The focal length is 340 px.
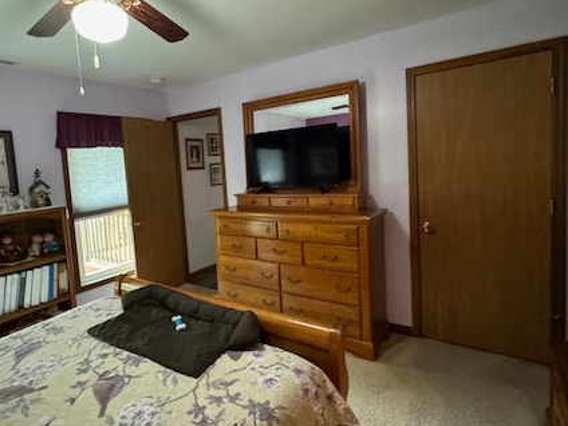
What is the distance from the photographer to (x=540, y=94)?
7.40 feet

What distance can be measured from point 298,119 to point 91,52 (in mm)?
1743

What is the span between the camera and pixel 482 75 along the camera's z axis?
2.37 meters

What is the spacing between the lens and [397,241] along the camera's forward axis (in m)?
2.81

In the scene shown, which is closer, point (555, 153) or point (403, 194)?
point (555, 153)

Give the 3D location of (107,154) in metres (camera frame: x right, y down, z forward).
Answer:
(-1.85, -0.61, 3.26)

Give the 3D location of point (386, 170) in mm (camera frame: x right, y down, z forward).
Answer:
(763, -342, 2760)

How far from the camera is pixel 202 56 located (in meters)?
2.69

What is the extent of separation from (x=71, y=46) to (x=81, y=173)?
1.28 m

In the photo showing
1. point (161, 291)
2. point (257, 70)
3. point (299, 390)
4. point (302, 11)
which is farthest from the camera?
point (257, 70)

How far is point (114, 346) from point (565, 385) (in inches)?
71.0

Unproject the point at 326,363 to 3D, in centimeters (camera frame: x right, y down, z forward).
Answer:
(15, 58, 139)

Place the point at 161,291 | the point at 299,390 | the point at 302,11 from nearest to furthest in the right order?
the point at 299,390, the point at 161,291, the point at 302,11

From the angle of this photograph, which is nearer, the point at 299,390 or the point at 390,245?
the point at 299,390

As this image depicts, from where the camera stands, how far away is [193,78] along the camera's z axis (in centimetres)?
333

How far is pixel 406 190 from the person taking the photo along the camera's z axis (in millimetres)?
2714

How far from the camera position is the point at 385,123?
2706 mm

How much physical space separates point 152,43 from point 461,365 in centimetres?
307

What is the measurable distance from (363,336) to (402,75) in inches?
75.1

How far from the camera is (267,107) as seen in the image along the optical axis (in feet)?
10.1

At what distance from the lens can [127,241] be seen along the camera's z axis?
3.61m

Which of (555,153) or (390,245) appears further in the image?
(390,245)

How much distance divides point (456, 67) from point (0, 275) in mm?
3586
